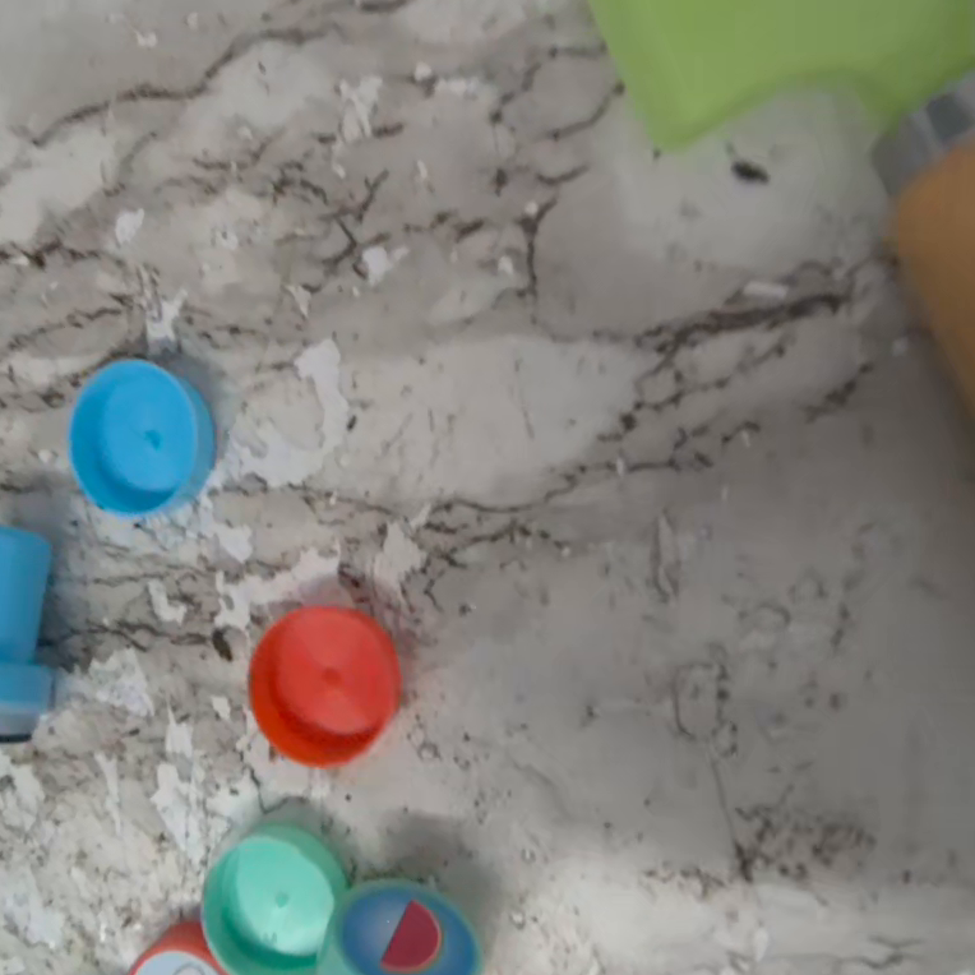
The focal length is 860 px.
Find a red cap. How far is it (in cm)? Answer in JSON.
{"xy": [327, 665], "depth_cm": 15.5}
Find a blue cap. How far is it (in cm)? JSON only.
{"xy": [141, 421], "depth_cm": 16.2}
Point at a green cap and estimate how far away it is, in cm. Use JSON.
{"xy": [276, 883], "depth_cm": 15.7}
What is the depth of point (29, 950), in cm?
17.5
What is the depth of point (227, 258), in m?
0.16
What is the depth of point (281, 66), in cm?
15.4
